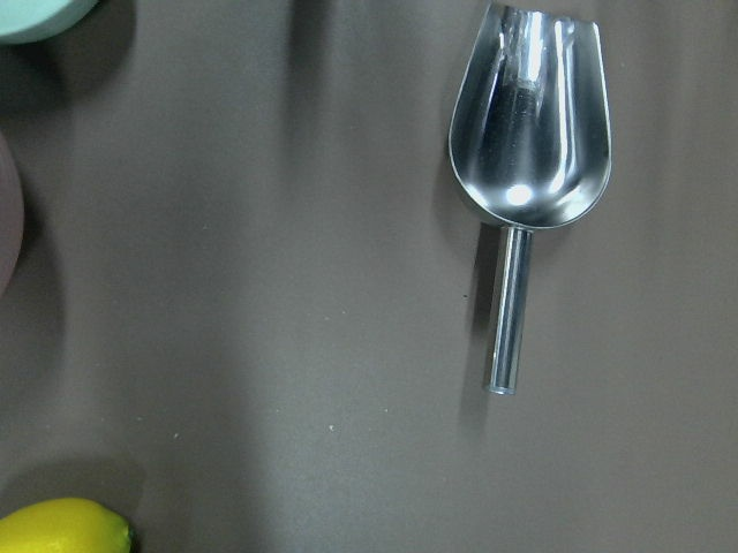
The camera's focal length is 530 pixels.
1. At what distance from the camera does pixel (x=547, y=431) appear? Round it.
The depth is 36 cm.
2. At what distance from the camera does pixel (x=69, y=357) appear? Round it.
The depth is 33 cm.
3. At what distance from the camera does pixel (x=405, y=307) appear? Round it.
The depth is 35 cm.
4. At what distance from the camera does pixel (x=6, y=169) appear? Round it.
The depth is 26 cm.
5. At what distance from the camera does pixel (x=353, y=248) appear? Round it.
The depth is 34 cm.
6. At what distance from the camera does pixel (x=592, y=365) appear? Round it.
The depth is 36 cm.
